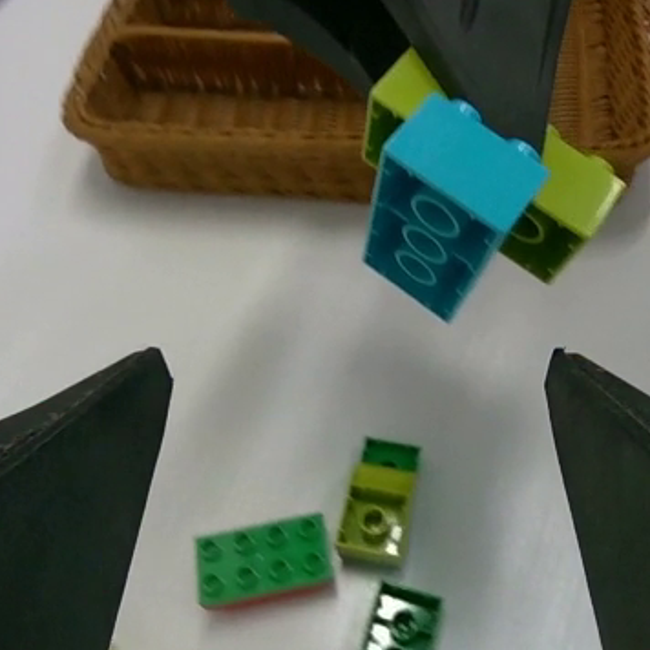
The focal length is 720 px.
<question>If the green flat brick @ 263,557 had been mistakenly moved to exactly where the dark green brick @ 398,647 is, which way would it need to go back in the image, left or right?</question>
<answer>left</answer>
<question>Reading this photo left to right like a line of text, which comes first, the green flat brick @ 263,557 or the dark green brick @ 398,647?</question>
<answer>the green flat brick</answer>
